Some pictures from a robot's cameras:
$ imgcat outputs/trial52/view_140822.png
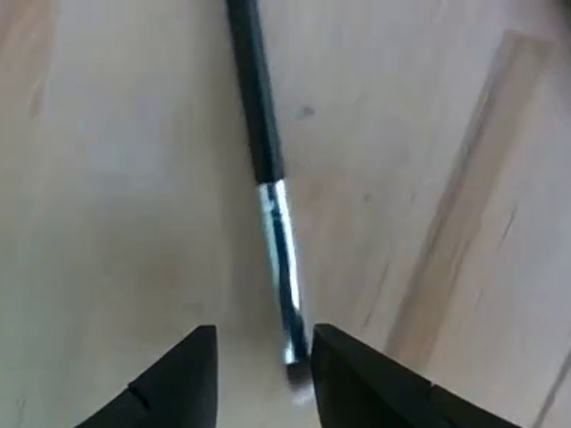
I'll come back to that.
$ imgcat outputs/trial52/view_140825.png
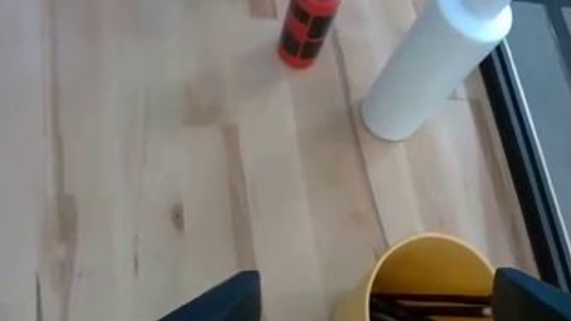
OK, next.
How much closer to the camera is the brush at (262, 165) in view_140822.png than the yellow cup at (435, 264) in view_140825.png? 0.172 metres
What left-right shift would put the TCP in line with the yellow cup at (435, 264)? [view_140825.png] 0.042 metres to the right
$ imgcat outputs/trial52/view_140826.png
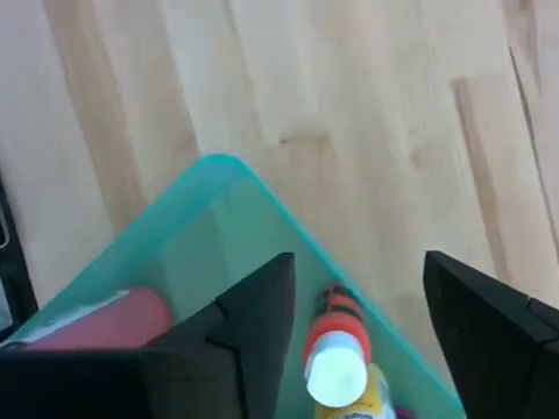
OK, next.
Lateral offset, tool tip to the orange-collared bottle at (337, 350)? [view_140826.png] 0.009 metres to the left
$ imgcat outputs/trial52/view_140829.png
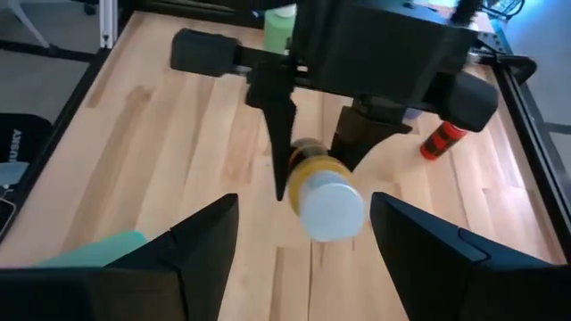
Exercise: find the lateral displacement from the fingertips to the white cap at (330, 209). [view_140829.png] 0.008 metres to the right
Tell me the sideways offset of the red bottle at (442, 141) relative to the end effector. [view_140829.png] 0.219 metres to the right
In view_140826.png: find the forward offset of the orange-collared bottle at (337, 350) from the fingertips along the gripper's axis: 0.034 metres
